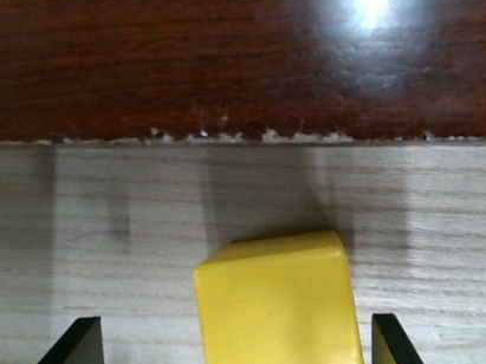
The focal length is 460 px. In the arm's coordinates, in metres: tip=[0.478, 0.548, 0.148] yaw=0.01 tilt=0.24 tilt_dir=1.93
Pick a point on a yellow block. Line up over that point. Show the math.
Yellow block: at (280, 323)
Going straight down, the gripper lands at: (237, 323)
Offset right in the picture ≈ 0.016 m
Offset up in the picture ≈ 0.005 m
Picture right, in the arm's axes = (cos(yaw), sin(yaw)) = (cos(0.01), sin(0.01)) = (1.000, 0.010)
Picture up, in the arm's axes = (-sin(yaw), cos(yaw)) = (-0.010, 1.000)
Move = offset right × picture right + offset up × picture up = 0.016 × (1.000, 0.010) + 0.005 × (-0.010, 1.000) = (0.016, 0.005) m
Goal = tip + move = (0.478, 0.548) + (0.016, 0.005) = (0.494, 0.553) m
Distance to move = √(0.016² + 0.005²) = 0.017 m
Lined up before the move (within 0.02 m)? 0.017 < 0.02, so yes
